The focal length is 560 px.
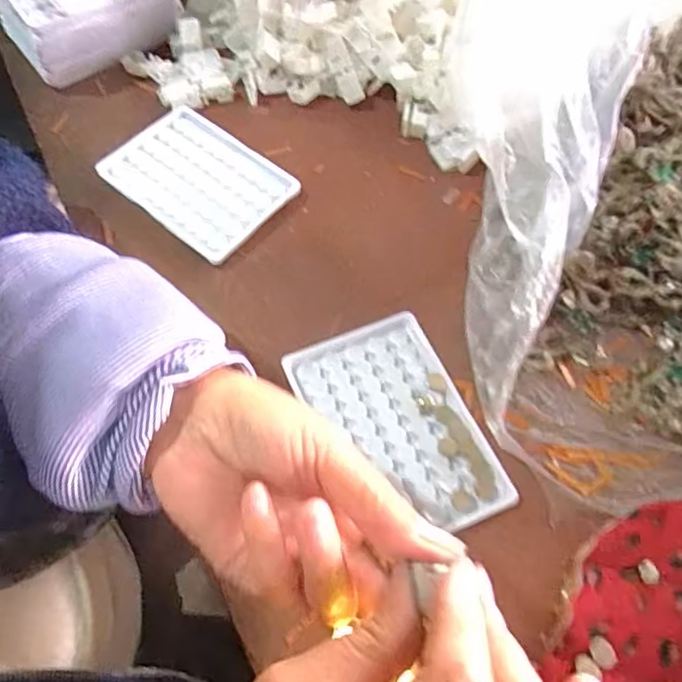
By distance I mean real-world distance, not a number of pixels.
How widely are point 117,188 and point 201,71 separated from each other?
139mm

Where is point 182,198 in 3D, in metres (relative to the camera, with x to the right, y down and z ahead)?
(-0.120, -0.107, 0.406)

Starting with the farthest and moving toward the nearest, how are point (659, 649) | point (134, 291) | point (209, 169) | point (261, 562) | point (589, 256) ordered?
point (209, 169) > point (589, 256) > point (659, 649) > point (134, 291) > point (261, 562)

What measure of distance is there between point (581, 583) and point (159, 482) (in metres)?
0.228

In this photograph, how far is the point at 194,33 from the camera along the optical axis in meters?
0.467

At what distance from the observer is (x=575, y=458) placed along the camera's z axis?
35.6 cm

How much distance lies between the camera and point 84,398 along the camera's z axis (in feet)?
0.754

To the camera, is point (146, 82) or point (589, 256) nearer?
point (589, 256)

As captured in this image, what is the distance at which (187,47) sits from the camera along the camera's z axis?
466 mm

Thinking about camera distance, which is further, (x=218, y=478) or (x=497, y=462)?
(x=497, y=462)

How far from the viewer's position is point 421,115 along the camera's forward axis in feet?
1.511

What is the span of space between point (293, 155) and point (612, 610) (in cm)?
36.4

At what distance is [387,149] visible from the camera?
17.87 inches

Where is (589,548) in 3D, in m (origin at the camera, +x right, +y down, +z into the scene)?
(0.133, 0.110, 0.328)

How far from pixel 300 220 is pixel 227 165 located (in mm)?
75

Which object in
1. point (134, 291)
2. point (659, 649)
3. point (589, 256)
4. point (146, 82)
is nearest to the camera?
point (134, 291)

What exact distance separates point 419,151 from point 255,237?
0.159m

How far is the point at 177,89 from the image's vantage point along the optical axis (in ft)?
1.472

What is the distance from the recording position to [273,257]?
40.6 centimetres

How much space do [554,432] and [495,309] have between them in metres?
0.082

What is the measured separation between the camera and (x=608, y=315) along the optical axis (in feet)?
1.320

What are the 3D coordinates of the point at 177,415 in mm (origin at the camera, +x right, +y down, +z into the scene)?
(-71, 31, 242)
